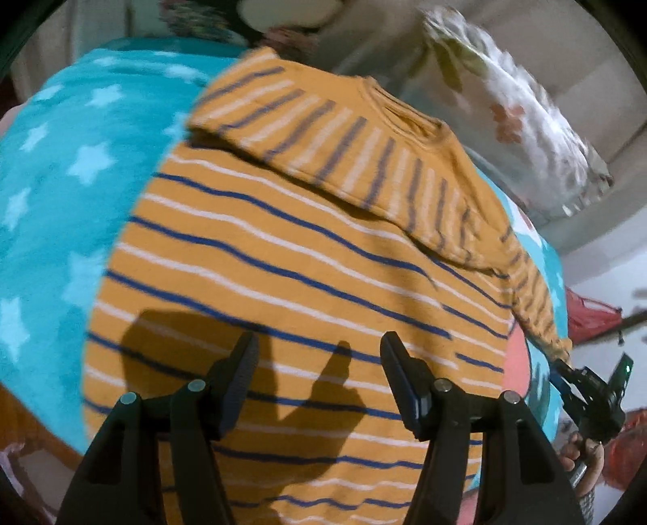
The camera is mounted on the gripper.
pixel <506, 208> vs pixel <170, 285> nearer - Pixel <170, 285>
pixel <219, 426> vs pixel <261, 277> nearer - Pixel <219, 426>
pixel <411, 203> vs pixel <232, 159> nearer - Pixel <232, 159>
pixel <205, 325> range from camera - 13 cm
